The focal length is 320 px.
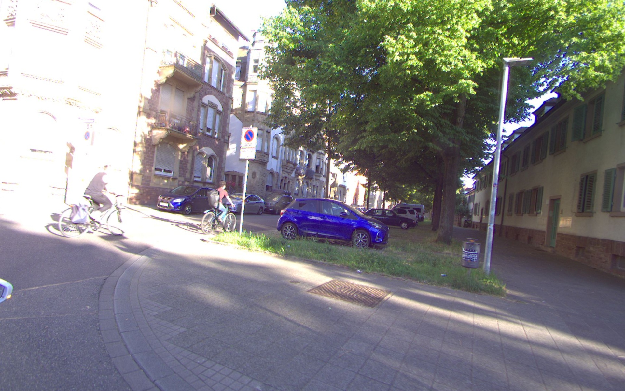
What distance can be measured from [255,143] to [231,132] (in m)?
23.9

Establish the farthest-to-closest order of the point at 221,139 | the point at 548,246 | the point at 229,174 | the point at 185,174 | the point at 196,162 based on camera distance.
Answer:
the point at 229,174
the point at 221,139
the point at 196,162
the point at 185,174
the point at 548,246

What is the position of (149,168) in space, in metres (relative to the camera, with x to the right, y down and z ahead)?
(-9.80, -2.03, 19.16)

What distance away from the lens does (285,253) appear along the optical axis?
7.86 metres

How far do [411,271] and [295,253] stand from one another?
2.79m

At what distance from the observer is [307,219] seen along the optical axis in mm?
10886

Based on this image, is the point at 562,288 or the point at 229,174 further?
the point at 229,174

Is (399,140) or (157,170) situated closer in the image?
(399,140)

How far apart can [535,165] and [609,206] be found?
346 inches

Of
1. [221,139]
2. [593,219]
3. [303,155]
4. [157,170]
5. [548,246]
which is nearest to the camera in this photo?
[593,219]

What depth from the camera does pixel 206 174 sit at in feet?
80.0

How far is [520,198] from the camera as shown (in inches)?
813

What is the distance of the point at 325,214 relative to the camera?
10.7 metres

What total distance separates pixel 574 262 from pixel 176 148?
2151 cm

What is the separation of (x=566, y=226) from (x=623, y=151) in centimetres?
435

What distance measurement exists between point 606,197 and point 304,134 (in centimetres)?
1213

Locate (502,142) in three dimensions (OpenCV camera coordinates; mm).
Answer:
(4080, -1284, 6970)

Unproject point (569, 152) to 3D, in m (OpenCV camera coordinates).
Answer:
(11.05, -2.15, 13.86)

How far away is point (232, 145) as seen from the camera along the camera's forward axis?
1271 inches

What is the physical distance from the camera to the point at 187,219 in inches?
595

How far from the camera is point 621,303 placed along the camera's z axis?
6.21 metres

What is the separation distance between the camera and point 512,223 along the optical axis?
2207 cm

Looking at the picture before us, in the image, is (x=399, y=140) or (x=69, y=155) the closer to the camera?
(x=399, y=140)
